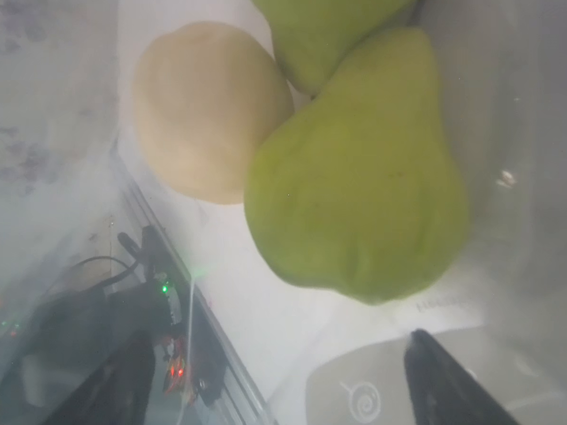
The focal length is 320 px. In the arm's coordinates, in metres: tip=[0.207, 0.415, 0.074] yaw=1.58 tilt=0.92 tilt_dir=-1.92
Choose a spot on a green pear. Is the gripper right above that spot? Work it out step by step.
Green pear: at (357, 216)
Going straight down, the gripper lands at: (395, 275)
Gap right in the picture ≈ 0.016 m (as if seen from straight overhead; perspective puts the point's pixel left of the landing spot)
Gap up in the picture ≈ 0.040 m
Picture right, in the arm's axes = (cos(yaw), sin(yaw)) = (cos(1.58), sin(1.58)) = (-0.009, 1.000)
Picture up, in the arm's axes = (-sin(yaw), cos(yaw)) = (-1.000, -0.009)
Move = gap right × picture right + gap up × picture up = 0.016 × (-0.009, 1.000) + 0.040 × (-1.000, -0.009) = (-0.040, 0.016) m
New position = tip + move = (0.207, 0.415) + (-0.040, 0.016) = (0.167, 0.431) m
Length of the move = √((-0.040)² + 0.016²) = 0.043 m
Lined up (within 0.02 m)? 0.043 ≥ 0.02, so no
